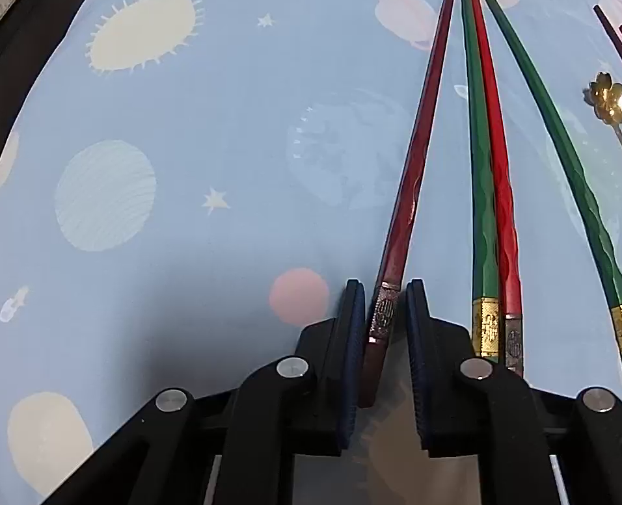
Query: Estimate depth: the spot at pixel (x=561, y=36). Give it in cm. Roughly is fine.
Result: Approximately 16 centimetres.
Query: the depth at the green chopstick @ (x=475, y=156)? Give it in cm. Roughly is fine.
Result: Approximately 14 centimetres.
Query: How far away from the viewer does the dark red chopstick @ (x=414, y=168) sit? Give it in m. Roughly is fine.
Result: Approximately 0.14 metres.
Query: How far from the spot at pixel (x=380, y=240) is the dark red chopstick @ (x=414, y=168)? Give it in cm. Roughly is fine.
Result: Approximately 3 centimetres.
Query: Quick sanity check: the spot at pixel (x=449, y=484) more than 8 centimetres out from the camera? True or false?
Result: True.
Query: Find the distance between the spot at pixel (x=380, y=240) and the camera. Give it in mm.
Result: Approximately 134 millimetres.
